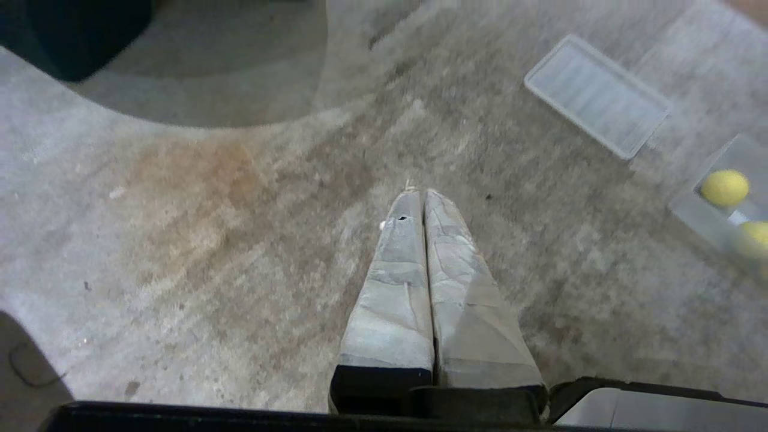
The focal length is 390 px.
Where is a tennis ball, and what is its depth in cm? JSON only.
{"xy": [726, 183], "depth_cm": 69.5}
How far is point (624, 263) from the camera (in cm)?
69.6
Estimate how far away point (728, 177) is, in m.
0.70
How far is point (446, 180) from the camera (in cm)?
73.5
